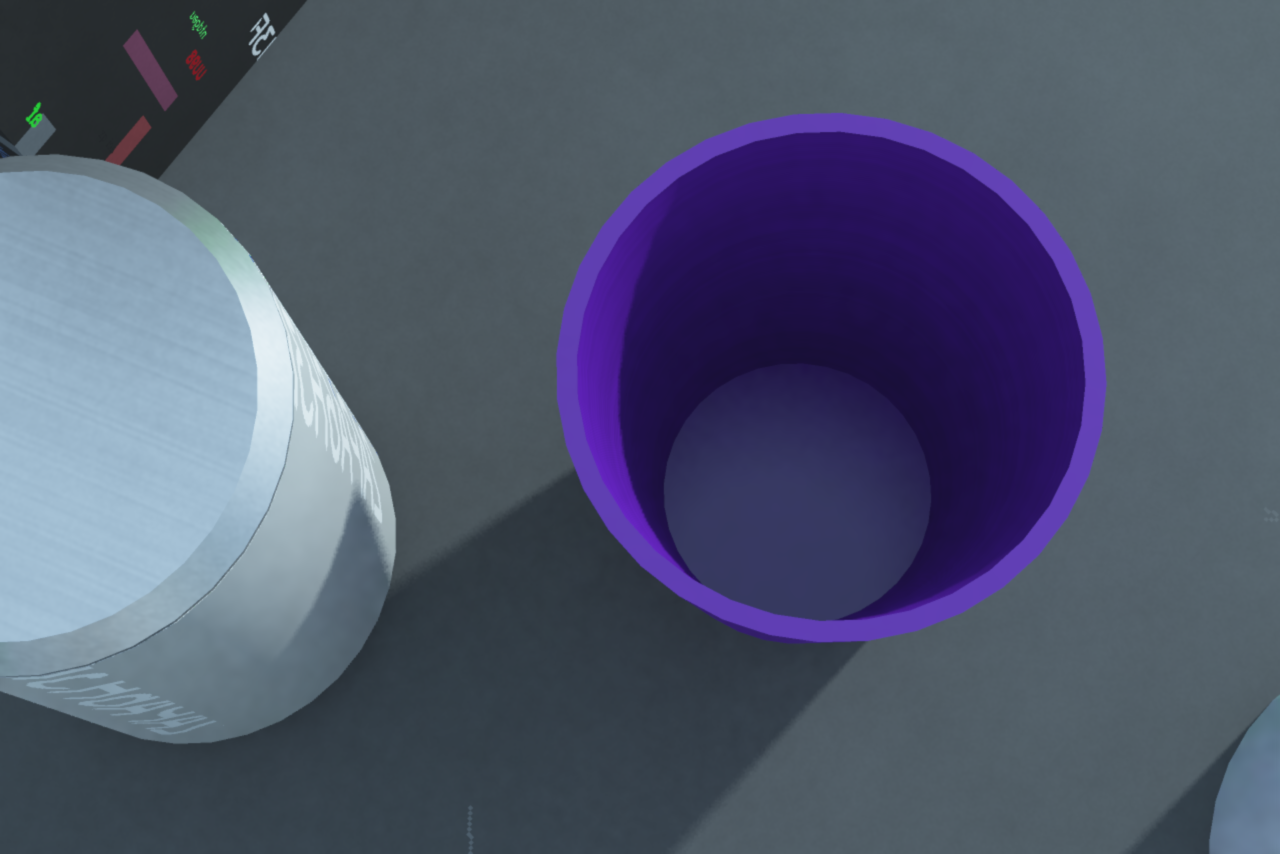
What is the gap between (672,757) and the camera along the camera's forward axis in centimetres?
36.7

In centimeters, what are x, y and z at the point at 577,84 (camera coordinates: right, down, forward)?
(-1.2, -6.8, 39.9)

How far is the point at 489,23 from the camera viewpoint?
0.403 meters

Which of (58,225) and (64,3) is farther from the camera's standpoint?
(64,3)

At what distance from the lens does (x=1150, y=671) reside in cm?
36.9

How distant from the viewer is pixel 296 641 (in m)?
0.324

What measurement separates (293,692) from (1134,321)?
173 mm

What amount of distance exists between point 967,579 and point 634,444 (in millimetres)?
73

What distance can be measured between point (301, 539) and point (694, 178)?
79 millimetres

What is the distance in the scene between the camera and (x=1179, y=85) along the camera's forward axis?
396 millimetres

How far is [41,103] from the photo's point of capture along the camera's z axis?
34.0cm

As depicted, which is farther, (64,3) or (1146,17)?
(1146,17)

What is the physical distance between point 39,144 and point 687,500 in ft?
0.433

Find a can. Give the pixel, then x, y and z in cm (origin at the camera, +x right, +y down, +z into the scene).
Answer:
(169, 469), at (-6.3, 0.6, 26.9)

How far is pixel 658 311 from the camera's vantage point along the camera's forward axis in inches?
12.98

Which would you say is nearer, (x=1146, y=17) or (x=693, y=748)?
(x=693, y=748)

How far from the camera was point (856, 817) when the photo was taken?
364 mm

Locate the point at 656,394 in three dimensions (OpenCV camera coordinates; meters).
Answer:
(0.003, -0.006, 0.352)
